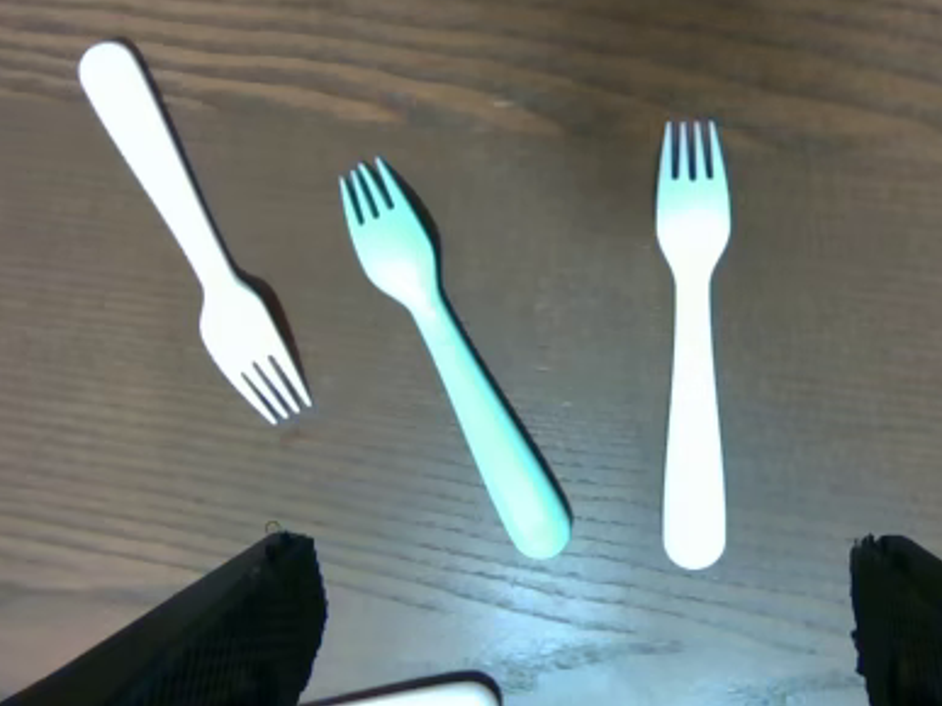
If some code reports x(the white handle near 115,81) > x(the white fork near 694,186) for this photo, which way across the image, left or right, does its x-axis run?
left
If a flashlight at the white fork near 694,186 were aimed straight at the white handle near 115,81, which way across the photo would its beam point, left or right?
left
